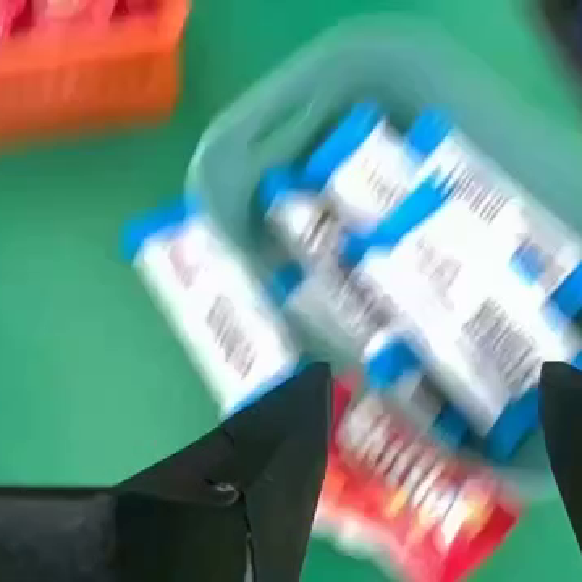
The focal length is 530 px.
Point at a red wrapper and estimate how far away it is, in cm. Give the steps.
Location: (416, 508)
Edges: (360, 550), (433, 441)
Size in pixels = sqrt((433 - 360)^2 + (550 - 441)^2) = 131 px
Physical size: about 4.5 cm
Depth = focal length * physical size / size in pixels = 530 * 4.5 / 131 = 18.2 cm
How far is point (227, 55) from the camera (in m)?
0.25
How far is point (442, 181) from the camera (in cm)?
20.3
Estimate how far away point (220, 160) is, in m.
0.17
